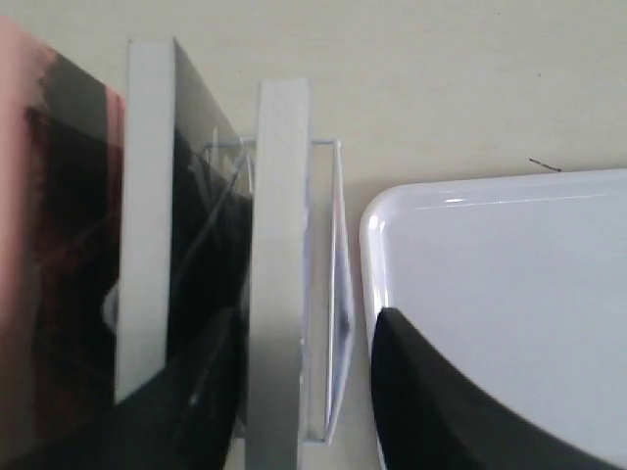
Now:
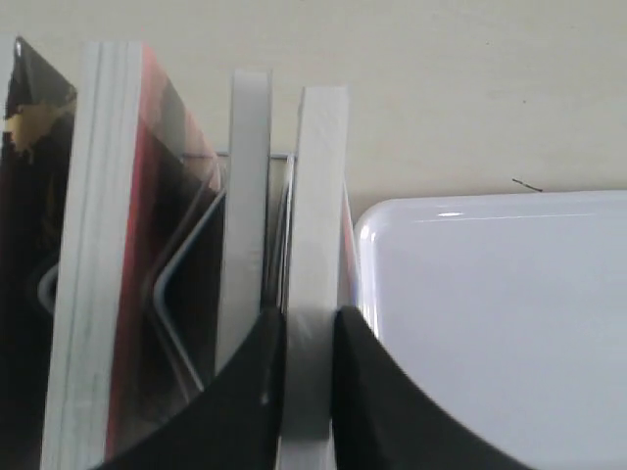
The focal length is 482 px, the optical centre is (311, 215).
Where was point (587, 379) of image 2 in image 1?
[612, 367]
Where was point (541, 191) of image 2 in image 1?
[558, 171]
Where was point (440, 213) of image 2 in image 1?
[448, 199]
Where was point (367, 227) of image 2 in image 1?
[376, 216]
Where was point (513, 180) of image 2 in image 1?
[530, 160]
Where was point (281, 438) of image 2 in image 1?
moved
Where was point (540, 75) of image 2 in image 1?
[554, 46]
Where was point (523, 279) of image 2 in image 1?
[542, 265]
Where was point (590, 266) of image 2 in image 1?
[612, 248]
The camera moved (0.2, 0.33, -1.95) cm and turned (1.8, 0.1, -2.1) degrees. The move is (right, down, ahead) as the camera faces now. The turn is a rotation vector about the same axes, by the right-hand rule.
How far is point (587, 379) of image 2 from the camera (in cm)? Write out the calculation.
In image 1: (612, 367)
Lens distortion: small
Without the rotation = (612, 367) rotated by (-1.8, -0.1, 2.1) degrees = (608, 395)
Parallax in x = 608 - 587 = 21 px
Pixels from centre = 608 - 311 = 297 px
Depth = (focal length * move right - pixels from centre * move ahead) / parallax = (482 * 0.2 - 297 * (-1.95)) / 21 = (96.4 - (-579.15)) / 21 = 675.55 / 21 = 32.2 cm
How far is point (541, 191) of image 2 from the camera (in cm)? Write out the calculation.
In image 1: (558, 171)
Lens distortion: small
Without the rotation = (558, 171) rotated by (-1.8, -0.1, 2.1) degrees = (558, 195)
Parallax in x = 558 - 541 = 17 px
Pixels from centre = 558 - 311 = 247 px
Depth = (focal length * move right - pixels from centre * move ahead) / parallax = (482 * 0.2 - 247 * (-1.95)) / 17 = (96.4 - (-481.65)) / 17 = 578.05 / 17 = 34.0 cm
